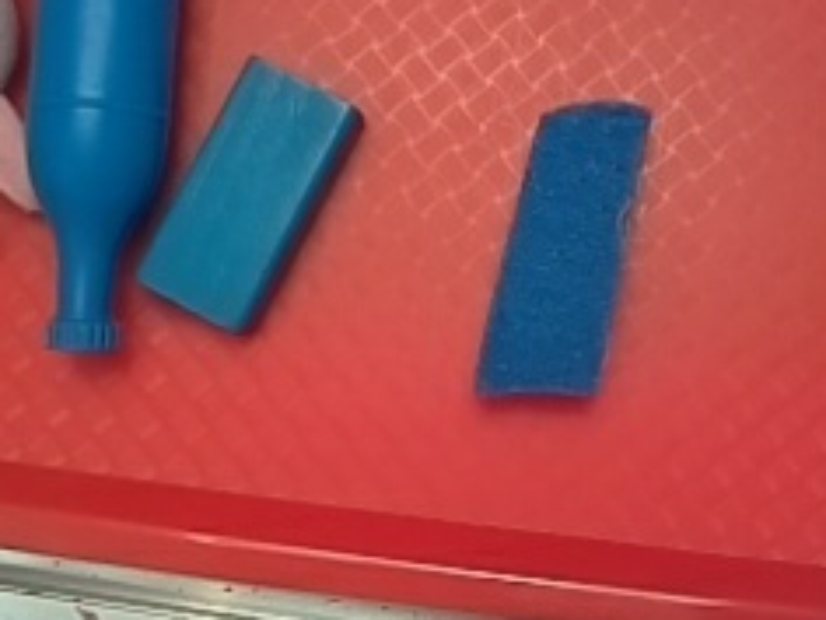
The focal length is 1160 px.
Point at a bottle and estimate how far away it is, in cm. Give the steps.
Pixel: (106, 96)
Opposite edges: (28, 111), (171, 122)
Span in pixels = sqrt((171 - 28)**2 + (122 - 111)**2) = 143 px
Real span ~ 3.3 cm
Distance from the camera = focal length * real span / span in pixels = 1160 * 3.3 / 143 = 26.8 cm
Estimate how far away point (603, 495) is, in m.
0.281
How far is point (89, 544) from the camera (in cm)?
27.5
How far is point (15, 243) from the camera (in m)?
0.290
